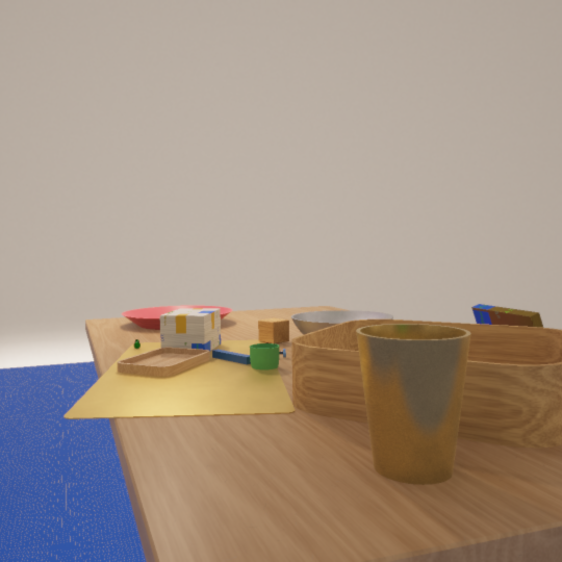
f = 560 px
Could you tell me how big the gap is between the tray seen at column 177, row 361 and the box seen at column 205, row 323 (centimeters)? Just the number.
0.8
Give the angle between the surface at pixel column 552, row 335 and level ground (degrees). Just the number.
89
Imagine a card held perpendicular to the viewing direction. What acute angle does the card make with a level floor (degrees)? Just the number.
86
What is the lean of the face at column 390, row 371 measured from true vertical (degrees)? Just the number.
7
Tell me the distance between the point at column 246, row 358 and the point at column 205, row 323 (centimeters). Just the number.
11.9
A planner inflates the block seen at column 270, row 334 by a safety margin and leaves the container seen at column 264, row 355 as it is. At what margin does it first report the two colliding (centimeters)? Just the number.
17.1
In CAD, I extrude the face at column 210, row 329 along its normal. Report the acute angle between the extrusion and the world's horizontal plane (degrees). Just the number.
0
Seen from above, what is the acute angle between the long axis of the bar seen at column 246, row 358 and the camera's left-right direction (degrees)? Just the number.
43
